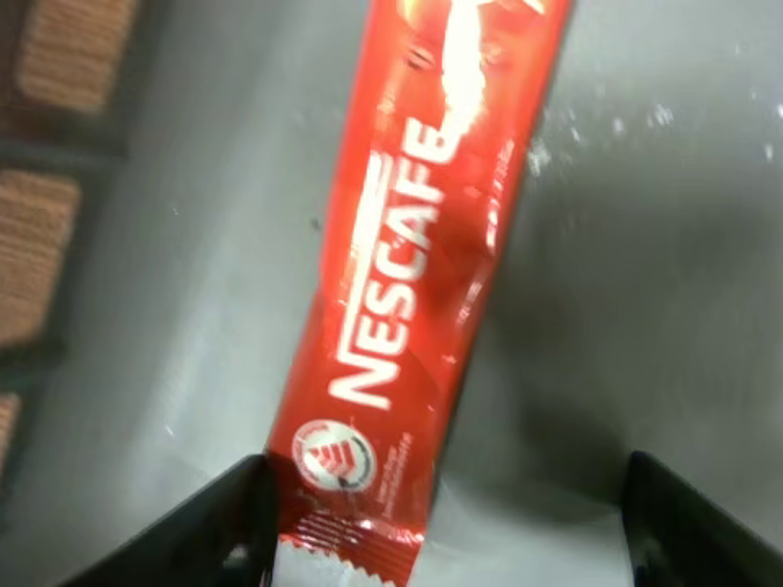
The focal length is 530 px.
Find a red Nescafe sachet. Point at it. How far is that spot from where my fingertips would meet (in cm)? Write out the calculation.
Where the fingertips would meet: pixel (444, 482), depth: about 9.5 cm
Red Nescafe sachet: pixel (418, 278), depth: about 8.4 cm
Forward = object depth - fingertip depth = 8.4 - 9.5 = -1.1 cm
Right of the fingertips: about -0.4 cm
Down from the fingertips: about -3.6 cm
Straight-line distance = sqrt(forward^2 + right^2 + down^2) = sqrt((-1.1)^2 + (-0.4)^2 + (-3.6)^2) = 3.8 cm
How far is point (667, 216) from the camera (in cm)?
9.0
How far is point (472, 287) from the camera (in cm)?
8.6
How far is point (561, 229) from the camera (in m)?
0.092
